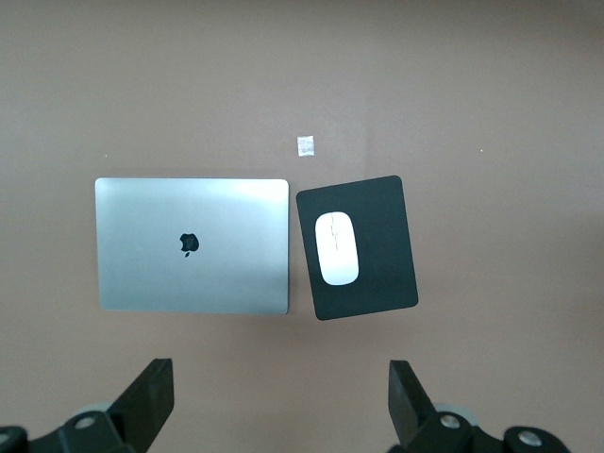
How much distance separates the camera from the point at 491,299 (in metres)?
0.564

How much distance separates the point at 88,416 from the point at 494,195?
0.573 meters

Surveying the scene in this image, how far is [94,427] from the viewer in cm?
10.4

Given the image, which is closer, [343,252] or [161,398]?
[161,398]

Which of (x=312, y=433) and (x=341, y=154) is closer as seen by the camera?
(x=341, y=154)

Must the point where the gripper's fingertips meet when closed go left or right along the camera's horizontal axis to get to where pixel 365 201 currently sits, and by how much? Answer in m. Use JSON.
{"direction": "right", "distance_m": 0.103}

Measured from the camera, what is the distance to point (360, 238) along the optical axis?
1.846ft

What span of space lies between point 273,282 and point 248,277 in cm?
3.9

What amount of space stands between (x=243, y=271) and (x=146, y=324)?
0.186 meters

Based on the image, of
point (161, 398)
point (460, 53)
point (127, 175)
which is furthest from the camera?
point (127, 175)

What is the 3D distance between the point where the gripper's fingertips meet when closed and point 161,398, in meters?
0.051

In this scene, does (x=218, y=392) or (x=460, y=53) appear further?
(x=218, y=392)

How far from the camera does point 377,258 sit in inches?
22.23

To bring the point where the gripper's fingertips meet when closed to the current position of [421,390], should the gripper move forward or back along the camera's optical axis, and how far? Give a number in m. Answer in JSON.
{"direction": "back", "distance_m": 0.041}

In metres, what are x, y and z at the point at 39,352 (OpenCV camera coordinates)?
(-0.444, 0.204, 0.605)

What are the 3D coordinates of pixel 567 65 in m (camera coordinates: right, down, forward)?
(0.380, -0.239, 0.525)

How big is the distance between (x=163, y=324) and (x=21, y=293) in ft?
0.797

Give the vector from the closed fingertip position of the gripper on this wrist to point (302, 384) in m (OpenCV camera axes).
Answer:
(0.006, 0.187, 0.426)

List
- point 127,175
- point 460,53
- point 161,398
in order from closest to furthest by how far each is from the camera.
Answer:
1. point 161,398
2. point 460,53
3. point 127,175

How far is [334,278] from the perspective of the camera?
0.569m

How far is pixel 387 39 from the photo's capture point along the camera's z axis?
1.746 feet

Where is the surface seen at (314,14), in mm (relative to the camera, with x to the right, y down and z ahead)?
(14, -317, 533)

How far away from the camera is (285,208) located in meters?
0.554

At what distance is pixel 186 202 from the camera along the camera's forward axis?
0.560m

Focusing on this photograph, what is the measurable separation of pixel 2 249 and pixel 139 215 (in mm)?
243

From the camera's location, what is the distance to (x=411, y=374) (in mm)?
134

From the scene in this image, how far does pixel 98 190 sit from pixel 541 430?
617 millimetres
